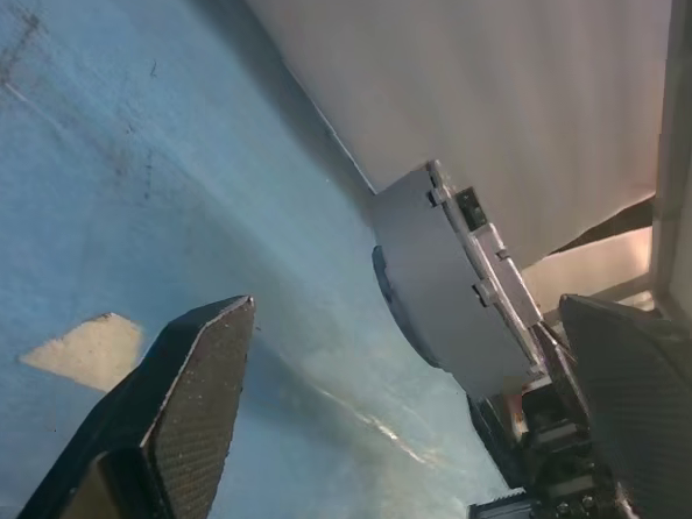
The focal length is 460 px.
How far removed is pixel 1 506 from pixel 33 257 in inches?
2.47

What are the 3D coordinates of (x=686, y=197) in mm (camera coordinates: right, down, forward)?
(470, -86, 624)

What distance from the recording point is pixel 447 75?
55.1 centimetres

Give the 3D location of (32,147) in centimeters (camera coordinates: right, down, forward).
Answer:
(-9.7, -3.5, 14.5)

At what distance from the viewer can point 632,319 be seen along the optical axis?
0.079 metres

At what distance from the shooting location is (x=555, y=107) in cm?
61.5

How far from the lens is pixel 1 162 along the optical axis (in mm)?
132

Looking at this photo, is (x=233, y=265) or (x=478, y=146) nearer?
(x=233, y=265)

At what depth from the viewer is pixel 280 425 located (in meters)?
0.198

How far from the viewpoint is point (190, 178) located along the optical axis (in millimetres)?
225

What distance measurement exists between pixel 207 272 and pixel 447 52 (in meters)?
0.445

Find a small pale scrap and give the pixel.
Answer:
(84, 345)

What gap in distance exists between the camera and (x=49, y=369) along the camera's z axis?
0.115m

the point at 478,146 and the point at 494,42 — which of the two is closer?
the point at 494,42

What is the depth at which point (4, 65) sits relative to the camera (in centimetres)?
15.0

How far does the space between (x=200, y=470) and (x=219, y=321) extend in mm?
25

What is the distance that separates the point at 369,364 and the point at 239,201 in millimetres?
159

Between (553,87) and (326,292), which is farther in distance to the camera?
(553,87)
